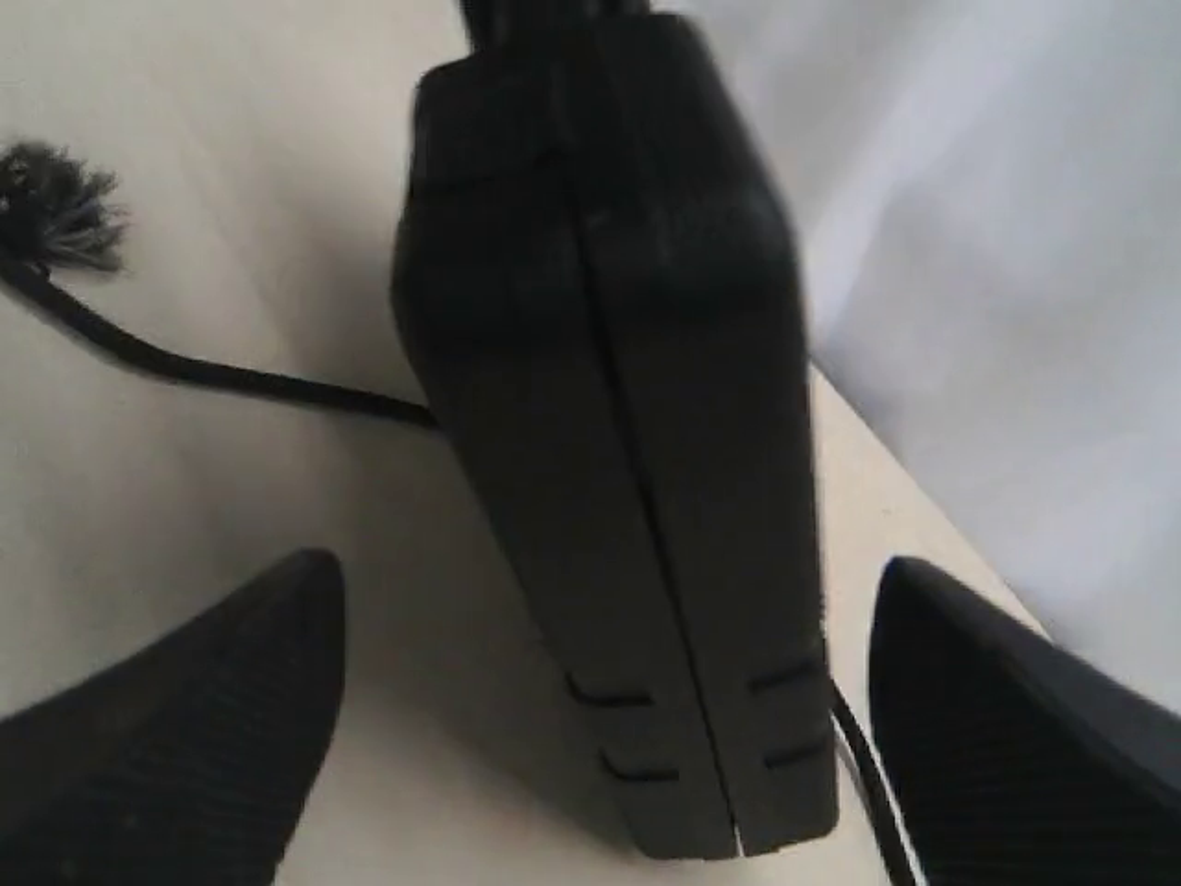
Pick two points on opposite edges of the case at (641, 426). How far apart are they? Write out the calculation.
Actual size: about 5.4 cm
Opposite edges: (448, 441), (811, 413)
Size in the image = sqrt((811 - 448)^2 + (441 - 413)^2) = 364 px
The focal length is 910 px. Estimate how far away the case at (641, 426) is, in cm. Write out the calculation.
Depth = focal length * actual size / size in the image = 910 * 5.4 / 364 = 13.5 cm
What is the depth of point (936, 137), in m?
0.506
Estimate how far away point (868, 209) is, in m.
0.538
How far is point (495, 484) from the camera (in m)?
0.142
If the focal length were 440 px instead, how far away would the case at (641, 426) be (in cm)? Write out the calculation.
Depth = focal length * actual size / size in the image = 440 * 5.4 / 364 = 6.5 cm
